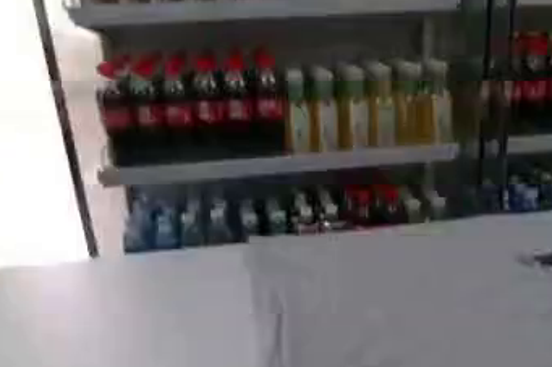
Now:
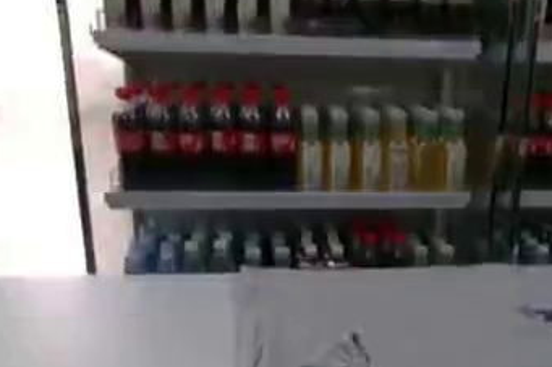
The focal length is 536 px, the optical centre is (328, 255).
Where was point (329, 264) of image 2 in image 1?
[325, 225]
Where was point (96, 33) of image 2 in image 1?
[71, 9]
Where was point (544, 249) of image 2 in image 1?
[533, 193]
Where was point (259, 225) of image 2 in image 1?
[253, 192]
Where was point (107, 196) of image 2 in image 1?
[100, 175]
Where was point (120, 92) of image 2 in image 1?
[101, 69]
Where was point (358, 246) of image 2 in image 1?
[352, 205]
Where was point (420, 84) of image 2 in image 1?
[401, 38]
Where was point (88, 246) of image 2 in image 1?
[87, 228]
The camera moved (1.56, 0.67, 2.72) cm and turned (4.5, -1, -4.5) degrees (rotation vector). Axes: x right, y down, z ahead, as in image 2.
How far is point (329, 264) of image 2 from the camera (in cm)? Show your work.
In image 1: (325, 225)
Lens distortion: small
Corrected for the turn = (325, 225) rotated by (-4.5, 1, 4.5) degrees = (335, 267)
Shift in x = 335 − 329 = 6 px, too small to triangulate
Estimated depth ≈ 136.8 cm
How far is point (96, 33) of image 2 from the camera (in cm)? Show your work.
In image 1: (71, 9)
Lens distortion: small
Corrected for the turn = (71, 9) rotated by (-4.5, 1, 4.5) degrees = (108, 42)
Shift in x = 108 − 96 = 12 px
Pixels from centre = 108 − 328 = -220 px
Depth = (focal length × move right − pixels from centre × move ahead) / shift = (536 × 1.56 − (-220) × 2.72) / 12 = (836.16 − (-598.4)) / 12 = 1434.56 / 12 = 119.5 cm
